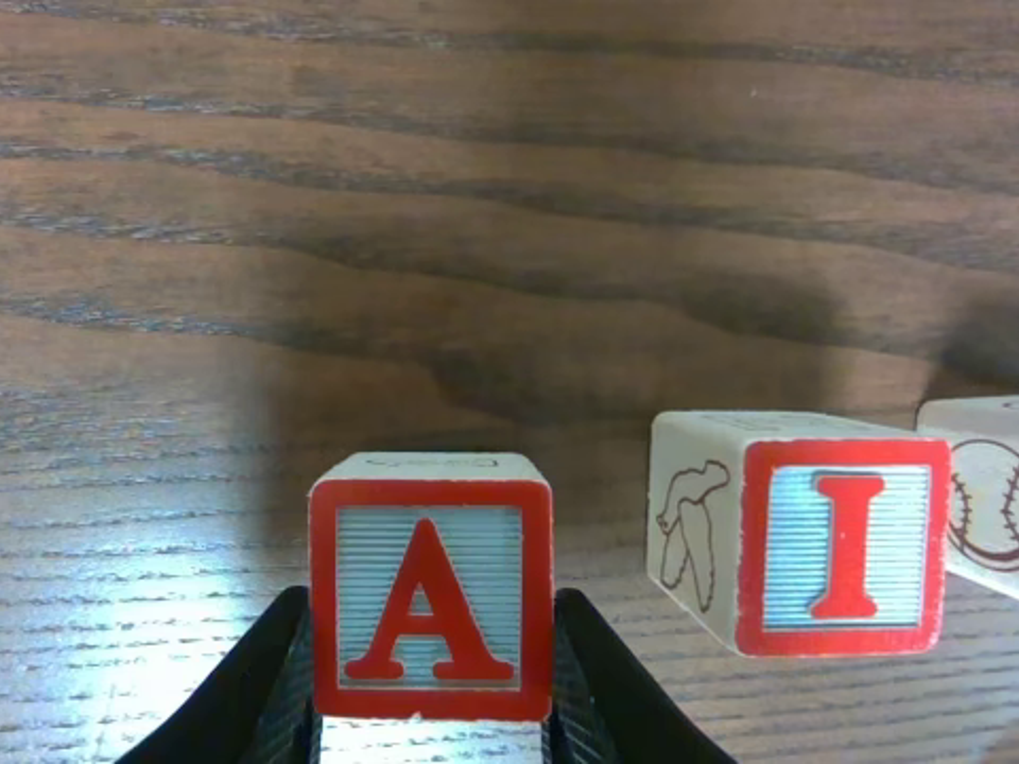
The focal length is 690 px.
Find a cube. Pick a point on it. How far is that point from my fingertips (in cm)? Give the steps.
Where the fingertips would meet: pixel (419, 627), depth: about 9.5 cm
Cube: pixel (432, 521), depth: about 8.3 cm
Forward = object depth - fingertip depth = 8.3 - 9.5 = -1.2 cm
Right of the fingertips: about 0.2 cm
Down from the fingertips: about -1.7 cm
Total distance = sqrt(forward^2 + right^2 + down^2) = sqrt((-1.2)^2 + 0.2^2 + (-1.7)^2) = 2.1 cm
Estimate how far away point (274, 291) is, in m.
0.113
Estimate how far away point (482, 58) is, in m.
0.113
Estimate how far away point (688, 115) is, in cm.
11.6
